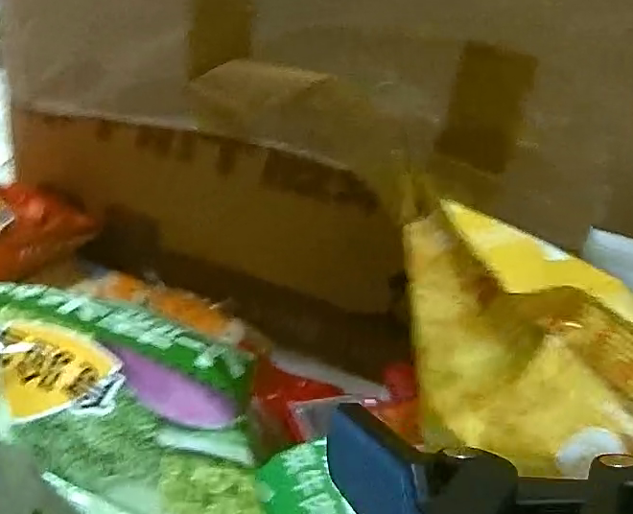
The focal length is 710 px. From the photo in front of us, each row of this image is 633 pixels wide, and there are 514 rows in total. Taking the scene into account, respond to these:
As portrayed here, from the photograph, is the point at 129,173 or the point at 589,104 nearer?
the point at 589,104

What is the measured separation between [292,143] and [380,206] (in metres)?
0.047

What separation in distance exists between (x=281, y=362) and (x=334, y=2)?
17.0 centimetres

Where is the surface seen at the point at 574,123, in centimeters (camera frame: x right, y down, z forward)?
(10.5, -5.1, 26.9)

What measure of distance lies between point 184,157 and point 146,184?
2.9 centimetres

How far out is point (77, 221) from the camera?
34.6cm

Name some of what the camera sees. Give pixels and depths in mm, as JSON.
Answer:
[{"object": "cardboard box", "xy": [318, 39], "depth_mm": 281}]

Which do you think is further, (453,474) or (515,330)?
(515,330)

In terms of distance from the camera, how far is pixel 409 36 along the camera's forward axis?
270 mm

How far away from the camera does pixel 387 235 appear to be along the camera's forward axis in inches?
12.57

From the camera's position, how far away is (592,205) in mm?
283

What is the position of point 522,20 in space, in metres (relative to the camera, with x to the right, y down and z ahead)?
(0.081, -0.087, 0.255)

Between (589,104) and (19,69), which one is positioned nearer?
(589,104)

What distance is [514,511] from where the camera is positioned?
0.291 ft

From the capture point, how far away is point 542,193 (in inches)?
11.27

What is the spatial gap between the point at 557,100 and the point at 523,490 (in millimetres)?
208

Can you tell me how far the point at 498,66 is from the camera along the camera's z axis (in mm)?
267

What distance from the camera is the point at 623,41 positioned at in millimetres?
247
